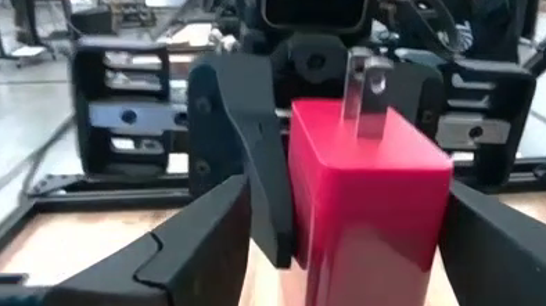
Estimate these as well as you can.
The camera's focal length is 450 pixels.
Camera-to-surface at (14, 173) range (cm)? Leave out the unit. Answer: 276.6
Distance from the surface at (82, 4) to the surface at (14, 173) (cm)? Leave out the unit. Answer: 282.4
Estimate the distance between the camera and the surface at (115, 125). (in cm) Leave out the unit. Answer: 18.2
